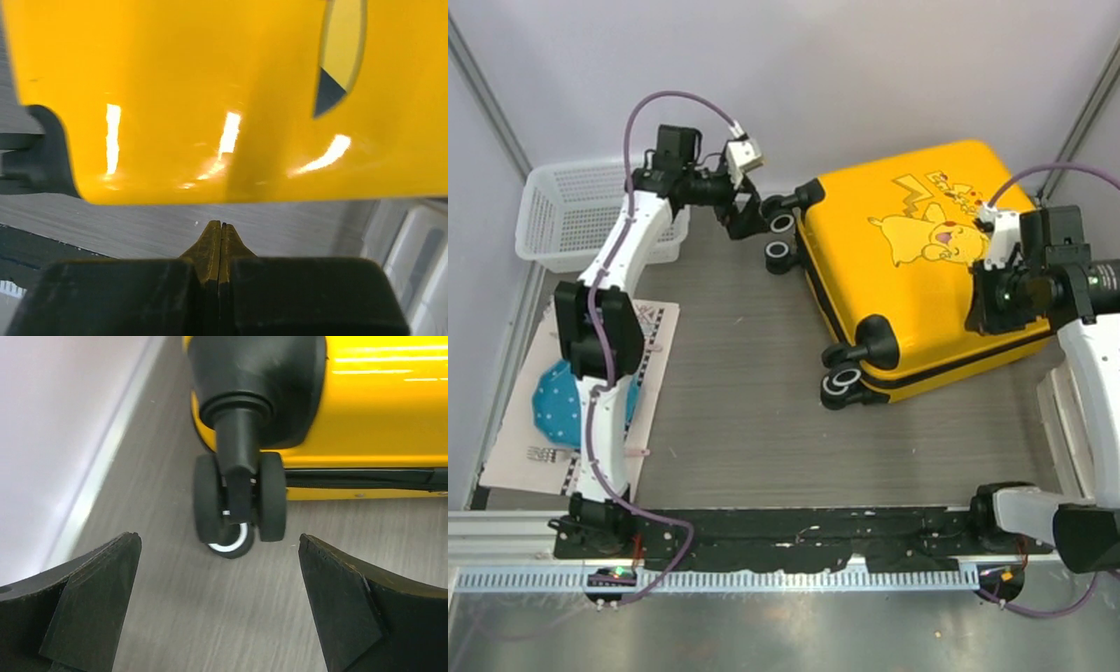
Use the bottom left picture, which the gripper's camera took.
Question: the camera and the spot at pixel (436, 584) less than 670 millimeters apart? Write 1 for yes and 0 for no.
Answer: 1

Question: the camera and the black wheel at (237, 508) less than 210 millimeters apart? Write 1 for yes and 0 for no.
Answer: 1

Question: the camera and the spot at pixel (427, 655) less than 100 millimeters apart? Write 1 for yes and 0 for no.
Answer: 1

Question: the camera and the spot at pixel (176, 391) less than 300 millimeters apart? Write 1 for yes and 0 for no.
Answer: 0

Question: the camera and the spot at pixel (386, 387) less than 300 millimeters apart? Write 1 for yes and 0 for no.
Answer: 1

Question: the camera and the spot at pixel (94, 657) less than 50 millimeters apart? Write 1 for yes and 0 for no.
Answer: 0

